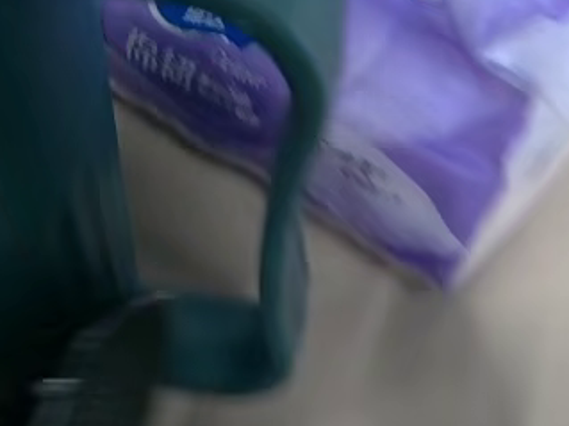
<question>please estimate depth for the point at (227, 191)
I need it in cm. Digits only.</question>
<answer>14.4</answer>
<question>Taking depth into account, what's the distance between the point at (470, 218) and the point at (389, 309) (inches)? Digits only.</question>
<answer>0.9</answer>
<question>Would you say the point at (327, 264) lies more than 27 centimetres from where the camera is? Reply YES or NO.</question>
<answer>NO</answer>
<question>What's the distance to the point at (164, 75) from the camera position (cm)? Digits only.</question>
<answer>13.6</answer>
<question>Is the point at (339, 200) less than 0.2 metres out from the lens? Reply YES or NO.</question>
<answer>YES</answer>
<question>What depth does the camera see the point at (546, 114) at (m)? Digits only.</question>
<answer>0.124</answer>
